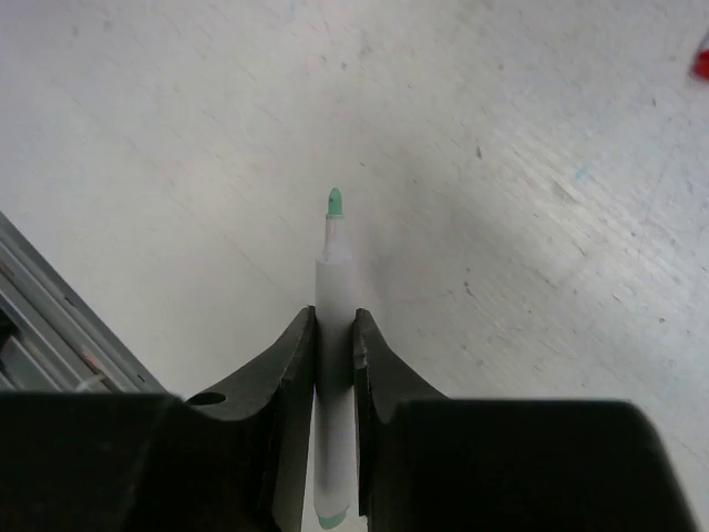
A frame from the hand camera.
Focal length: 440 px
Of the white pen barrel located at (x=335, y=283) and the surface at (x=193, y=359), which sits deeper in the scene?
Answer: surface at (x=193, y=359)
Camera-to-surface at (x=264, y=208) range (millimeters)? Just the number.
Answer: 212
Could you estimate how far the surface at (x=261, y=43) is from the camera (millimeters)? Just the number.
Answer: 202
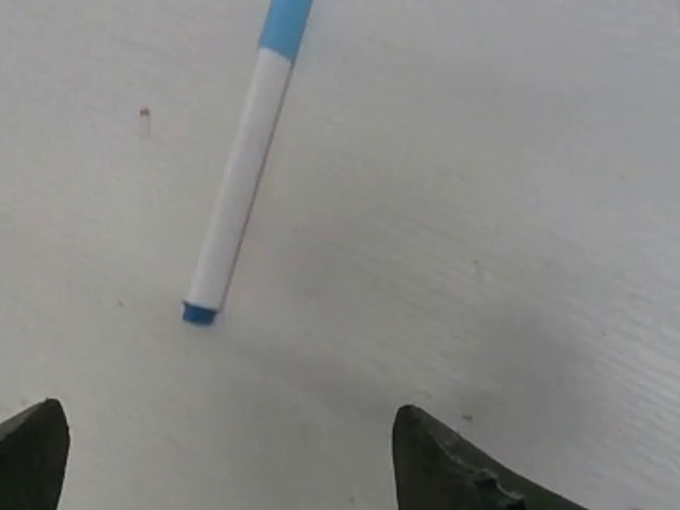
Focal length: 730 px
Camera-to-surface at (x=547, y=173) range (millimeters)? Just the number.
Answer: 227
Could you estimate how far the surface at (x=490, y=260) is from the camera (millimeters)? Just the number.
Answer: 228
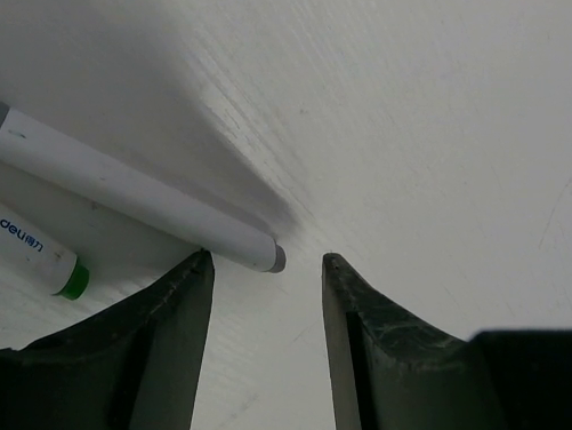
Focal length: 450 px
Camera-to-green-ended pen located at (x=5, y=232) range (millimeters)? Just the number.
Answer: 110
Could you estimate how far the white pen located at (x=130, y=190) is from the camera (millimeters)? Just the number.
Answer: 124
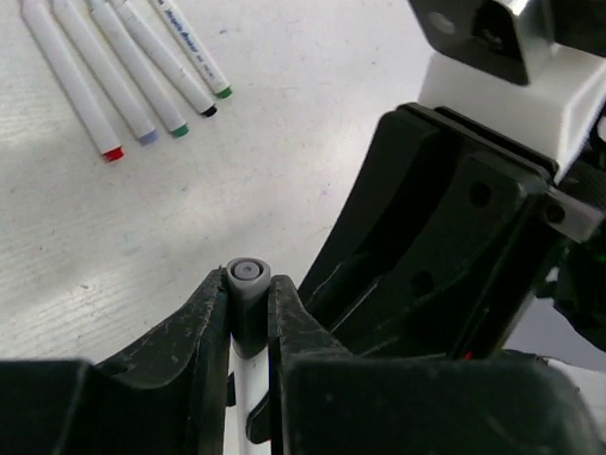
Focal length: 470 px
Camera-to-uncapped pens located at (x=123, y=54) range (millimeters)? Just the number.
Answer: 285
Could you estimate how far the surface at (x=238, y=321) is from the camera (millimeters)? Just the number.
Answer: 131
